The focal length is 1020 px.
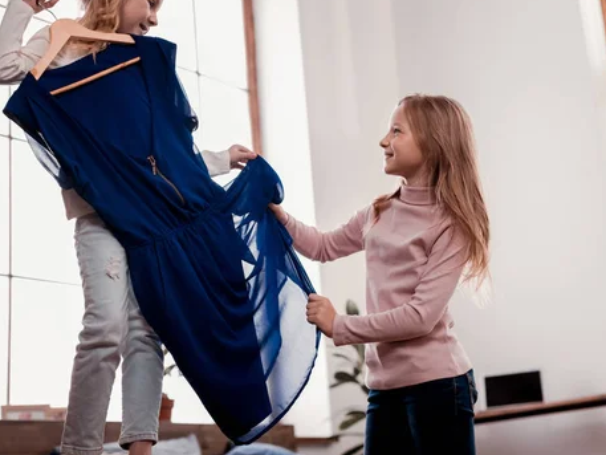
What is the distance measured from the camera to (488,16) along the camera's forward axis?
5.69 meters

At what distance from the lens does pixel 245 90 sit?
18.8 ft

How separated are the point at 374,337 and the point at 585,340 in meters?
3.07

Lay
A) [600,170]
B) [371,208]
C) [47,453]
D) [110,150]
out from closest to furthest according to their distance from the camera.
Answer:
[110,150], [371,208], [47,453], [600,170]

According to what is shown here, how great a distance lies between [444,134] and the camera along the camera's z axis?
2.39 meters

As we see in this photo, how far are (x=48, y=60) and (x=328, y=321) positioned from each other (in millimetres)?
815

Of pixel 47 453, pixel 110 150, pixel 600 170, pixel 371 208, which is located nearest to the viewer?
pixel 110 150

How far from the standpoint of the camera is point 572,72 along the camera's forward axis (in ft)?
17.3

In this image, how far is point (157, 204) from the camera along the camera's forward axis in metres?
2.08

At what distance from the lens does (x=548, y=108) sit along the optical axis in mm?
5337

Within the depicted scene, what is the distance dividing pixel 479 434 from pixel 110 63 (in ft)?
12.1

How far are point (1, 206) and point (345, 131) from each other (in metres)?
2.10

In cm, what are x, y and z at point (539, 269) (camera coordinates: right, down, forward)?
(121, 22, 524)

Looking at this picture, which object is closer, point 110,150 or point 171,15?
point 110,150

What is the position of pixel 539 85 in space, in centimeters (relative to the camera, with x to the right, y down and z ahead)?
(124, -75, 540)

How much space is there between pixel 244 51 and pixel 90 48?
12.0 ft

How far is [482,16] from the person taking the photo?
5717mm

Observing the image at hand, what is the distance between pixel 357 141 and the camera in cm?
571

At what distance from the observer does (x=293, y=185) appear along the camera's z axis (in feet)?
18.1

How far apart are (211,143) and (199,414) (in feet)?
4.64

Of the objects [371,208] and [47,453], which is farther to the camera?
[47,453]

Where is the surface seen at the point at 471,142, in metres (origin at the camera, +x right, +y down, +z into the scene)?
(0.40, -0.20, 2.42)

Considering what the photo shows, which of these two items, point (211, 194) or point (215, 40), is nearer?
point (211, 194)
